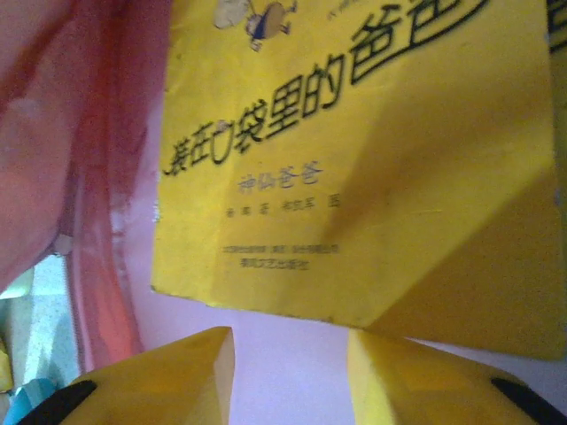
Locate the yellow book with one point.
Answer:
(354,159)

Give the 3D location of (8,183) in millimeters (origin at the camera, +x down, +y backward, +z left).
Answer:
(-15, -155, 125)

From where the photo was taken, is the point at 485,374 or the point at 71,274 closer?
the point at 485,374

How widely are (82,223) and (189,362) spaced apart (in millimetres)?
173

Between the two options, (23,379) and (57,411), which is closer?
(57,411)

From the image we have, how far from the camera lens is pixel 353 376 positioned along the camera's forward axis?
8.7 cm

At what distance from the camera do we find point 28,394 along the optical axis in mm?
347

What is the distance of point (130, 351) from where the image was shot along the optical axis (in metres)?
0.193

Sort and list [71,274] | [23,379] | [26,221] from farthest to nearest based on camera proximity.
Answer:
[23,379]
[71,274]
[26,221]

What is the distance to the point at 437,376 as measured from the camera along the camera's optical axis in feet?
0.213

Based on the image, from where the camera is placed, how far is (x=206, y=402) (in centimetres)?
6.7

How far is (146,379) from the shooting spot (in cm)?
6.9

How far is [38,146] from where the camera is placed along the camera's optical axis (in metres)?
0.170

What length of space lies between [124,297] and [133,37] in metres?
0.158

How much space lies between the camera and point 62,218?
0.648 feet

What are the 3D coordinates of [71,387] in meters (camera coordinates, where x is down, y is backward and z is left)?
(0.031, -0.062, 0.039)

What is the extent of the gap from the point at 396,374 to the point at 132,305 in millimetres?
178

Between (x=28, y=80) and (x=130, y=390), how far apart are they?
168 millimetres
